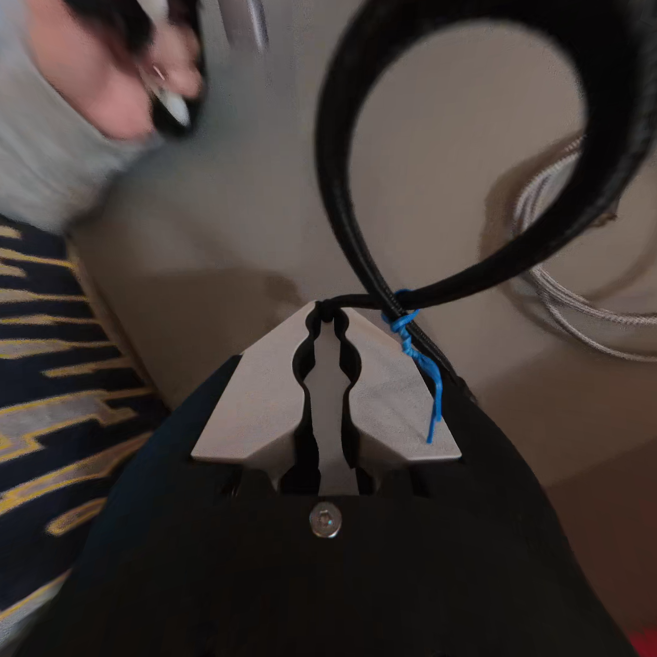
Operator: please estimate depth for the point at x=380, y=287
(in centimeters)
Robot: 8.1
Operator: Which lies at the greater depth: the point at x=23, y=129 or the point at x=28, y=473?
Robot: point at x=23, y=129
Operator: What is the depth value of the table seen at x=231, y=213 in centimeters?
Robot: 20.9
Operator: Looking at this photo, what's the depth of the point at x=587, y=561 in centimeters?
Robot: 14.3
